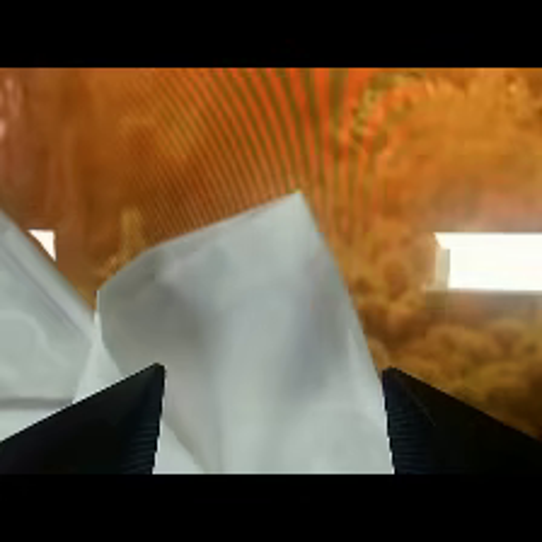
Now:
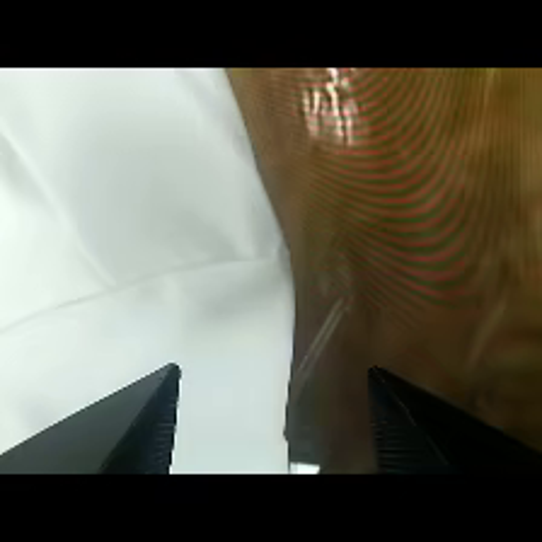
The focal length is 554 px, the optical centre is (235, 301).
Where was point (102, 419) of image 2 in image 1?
on the gripper
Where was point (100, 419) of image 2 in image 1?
on the gripper
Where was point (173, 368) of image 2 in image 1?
on the gripper
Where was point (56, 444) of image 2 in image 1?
on the gripper
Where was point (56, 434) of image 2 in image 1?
on the gripper
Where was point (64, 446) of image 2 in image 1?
on the gripper
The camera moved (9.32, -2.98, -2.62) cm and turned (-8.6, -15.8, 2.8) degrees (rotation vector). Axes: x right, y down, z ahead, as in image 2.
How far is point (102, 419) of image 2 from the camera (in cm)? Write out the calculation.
Match in image 1: it moves with the camera, so can't triangulate
Depth ≈ 12.4 cm
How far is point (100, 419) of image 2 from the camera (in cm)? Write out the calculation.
Match in image 1: it moves with the camera, so can't triangulate
Depth ≈ 12.4 cm
